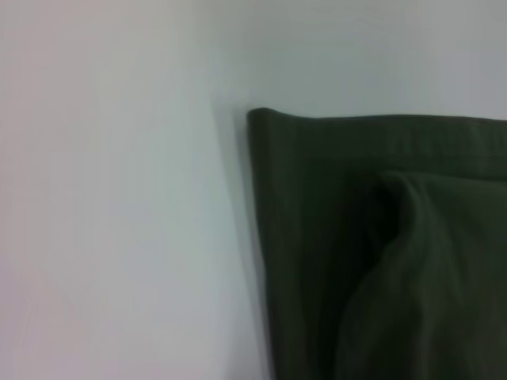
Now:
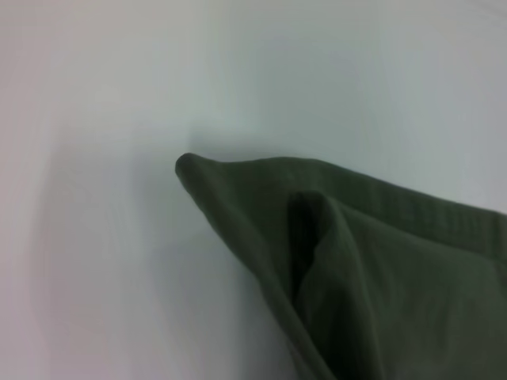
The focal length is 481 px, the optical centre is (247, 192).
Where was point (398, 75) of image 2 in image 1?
out of view
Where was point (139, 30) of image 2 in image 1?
out of view
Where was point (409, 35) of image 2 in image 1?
out of view
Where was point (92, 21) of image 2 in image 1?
out of view
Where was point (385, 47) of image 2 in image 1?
out of view
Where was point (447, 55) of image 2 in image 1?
out of view
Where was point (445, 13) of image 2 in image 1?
out of view
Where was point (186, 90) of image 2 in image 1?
out of view
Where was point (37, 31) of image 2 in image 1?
out of view
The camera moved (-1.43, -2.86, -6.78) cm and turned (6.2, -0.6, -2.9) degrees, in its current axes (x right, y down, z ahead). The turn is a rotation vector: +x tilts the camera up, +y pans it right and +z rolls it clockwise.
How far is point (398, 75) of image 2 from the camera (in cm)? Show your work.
Match in image 1: out of view, so can't triangulate
Depth by eye ≈ 36.1 cm
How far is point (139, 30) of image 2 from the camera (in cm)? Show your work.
Match in image 1: out of view, so can't triangulate
Depth by eye ≈ 27.1 cm
